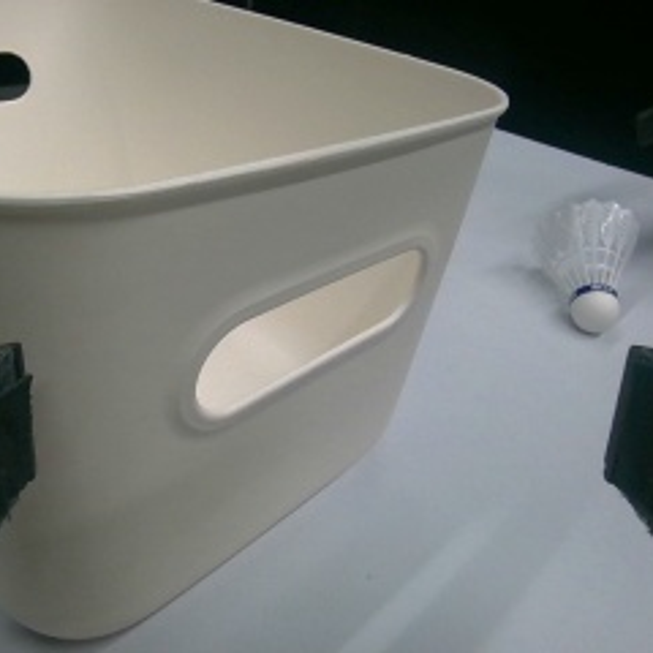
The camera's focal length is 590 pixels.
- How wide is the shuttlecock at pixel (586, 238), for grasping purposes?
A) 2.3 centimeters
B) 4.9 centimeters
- B)
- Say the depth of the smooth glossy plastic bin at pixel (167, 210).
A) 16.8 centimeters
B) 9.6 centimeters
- B)
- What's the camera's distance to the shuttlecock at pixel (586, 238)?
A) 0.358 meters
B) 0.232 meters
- A)
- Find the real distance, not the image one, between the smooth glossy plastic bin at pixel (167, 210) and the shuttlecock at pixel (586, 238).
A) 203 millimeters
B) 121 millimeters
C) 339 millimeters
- C)
